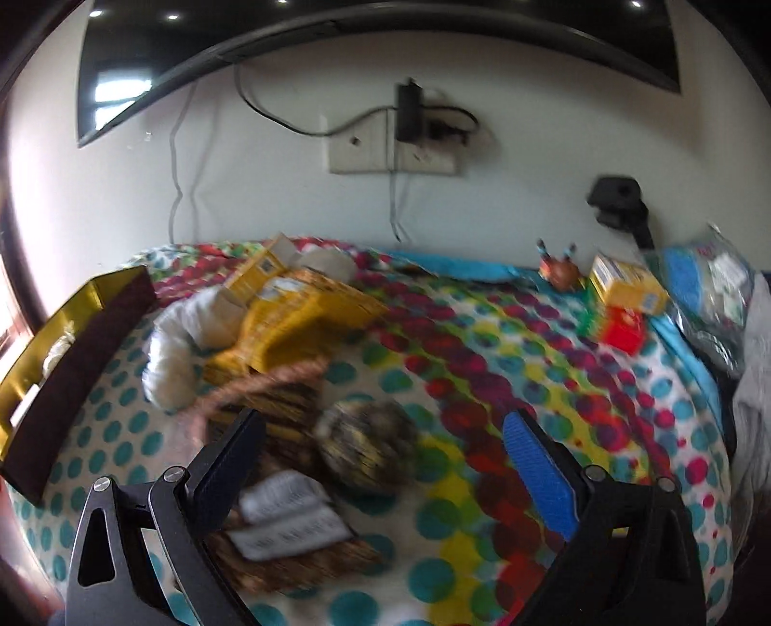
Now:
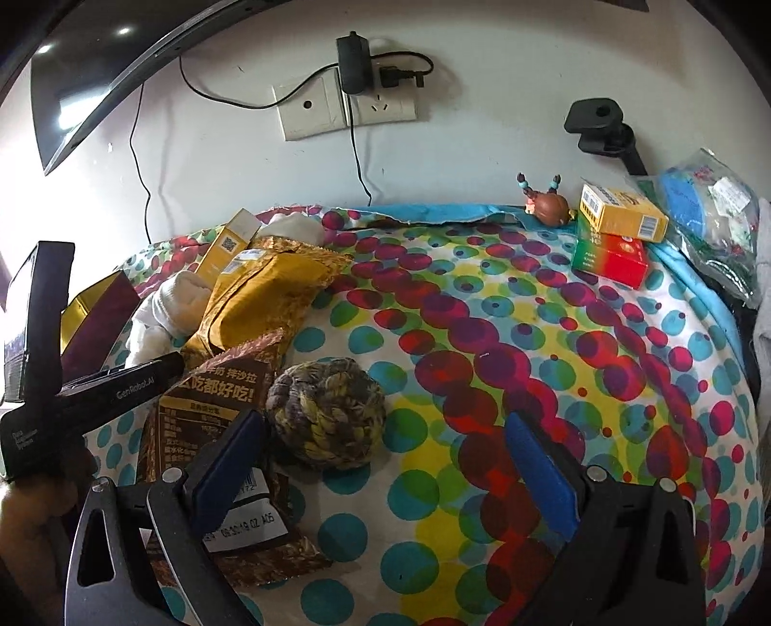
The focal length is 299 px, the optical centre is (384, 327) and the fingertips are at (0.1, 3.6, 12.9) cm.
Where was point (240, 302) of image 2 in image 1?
[284, 331]
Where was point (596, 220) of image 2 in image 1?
[604, 293]
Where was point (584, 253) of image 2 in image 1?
[589, 321]
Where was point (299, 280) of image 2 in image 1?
[339, 318]
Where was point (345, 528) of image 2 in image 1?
[378, 545]
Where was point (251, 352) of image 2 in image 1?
[298, 379]
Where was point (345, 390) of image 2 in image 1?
[395, 430]
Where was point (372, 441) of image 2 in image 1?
[406, 472]
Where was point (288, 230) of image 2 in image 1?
[325, 265]
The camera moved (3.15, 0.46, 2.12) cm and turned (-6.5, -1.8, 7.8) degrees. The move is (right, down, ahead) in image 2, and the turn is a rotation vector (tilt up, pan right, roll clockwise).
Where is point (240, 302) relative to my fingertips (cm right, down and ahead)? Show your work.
In image 1: (284, 331)
Lens distortion: too large to triangulate
Estimated depth ≈ 17.3 cm
Right of the camera ≈ -9.1 cm
Down from the camera ≈ -1.6 cm
From the fingertips = (right, down, depth) - fingertips = (-9.1, -1.6, 17.3) - (0.1, 3.6, 12.9) = (-9.2, -5.2, 4.4) cm
Between the fingers? no
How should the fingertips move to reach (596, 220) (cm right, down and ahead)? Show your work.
In image 1: (604, 293)
Lens distortion: too large to triangulate
Estimated depth ≈ 21.1 cm
Right of the camera ≈ 19.6 cm
Down from the camera ≈ -9.9 cm
From the fingertips = (right, down, depth) - fingertips = (19.6, -9.9, 21.1) - (0.1, 3.6, 12.9) = (19.5, -13.5, 8.2) cm
Between the fingers? no
